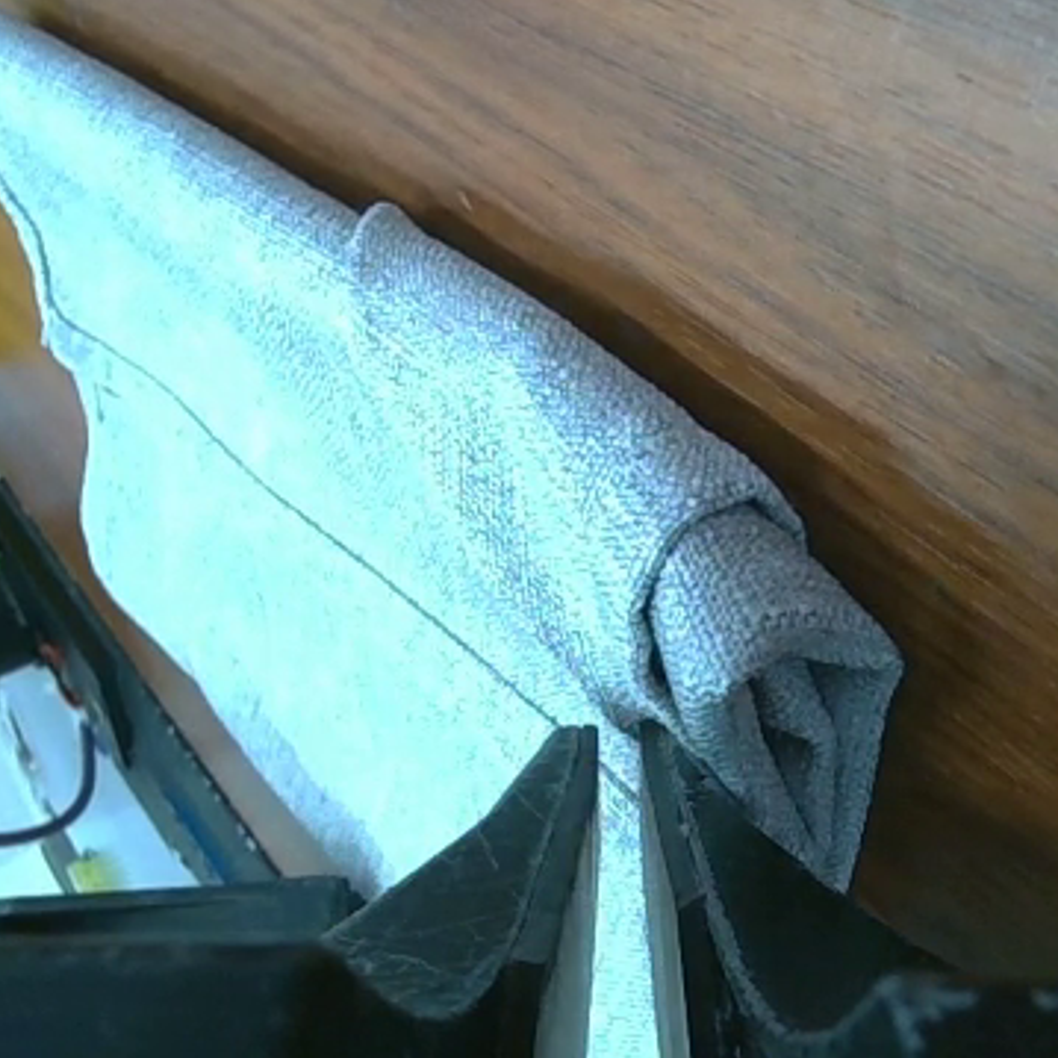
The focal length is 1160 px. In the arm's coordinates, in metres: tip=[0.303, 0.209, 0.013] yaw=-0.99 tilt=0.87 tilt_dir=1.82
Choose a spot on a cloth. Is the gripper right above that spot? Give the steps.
Cloth: pixel (408, 520)
Spot straight below the gripper: (619, 750)
Error right in the image ≈ -0.050 m
Error up in the image ≈ 0.011 m
Image right, in the arm's axes = (cos(yaw), sin(yaw)) = (cos(-0.99), sin(-0.99)) = (0.549, -0.836)
Image up, in the arm's axes = (-sin(yaw), cos(yaw)) = (0.836, 0.549)
Move = error right · image right + error up · image up = -0.050 · (0.549, -0.836) + 0.011 · (0.836, 0.549) = (-0.018, 0.048) m
New position = tip + move = (0.303, 0.209) + (-0.018, 0.048) = (0.285, 0.257) m
Length of the move = √((-0.018)² + 0.048²) = 0.051 m
Lined up (within 0.02 m)? 0.051 ≥ 0.02, so no
